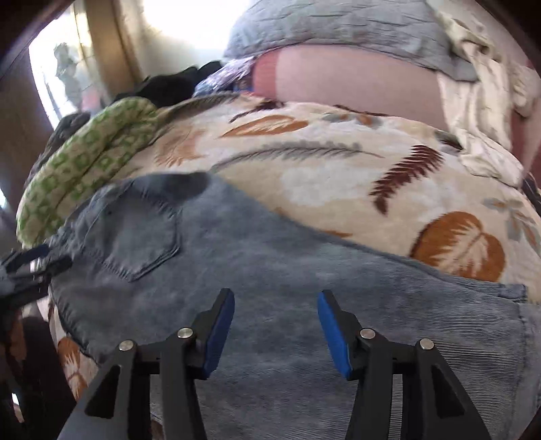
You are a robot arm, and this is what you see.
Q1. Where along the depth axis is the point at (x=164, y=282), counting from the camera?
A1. Around 157 mm.

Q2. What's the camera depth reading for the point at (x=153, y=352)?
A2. Around 65 mm.

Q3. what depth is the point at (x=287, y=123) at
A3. Around 365 mm.

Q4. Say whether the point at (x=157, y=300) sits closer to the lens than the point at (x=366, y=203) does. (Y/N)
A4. Y.

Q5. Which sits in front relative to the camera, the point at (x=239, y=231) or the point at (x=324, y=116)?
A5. The point at (x=239, y=231).

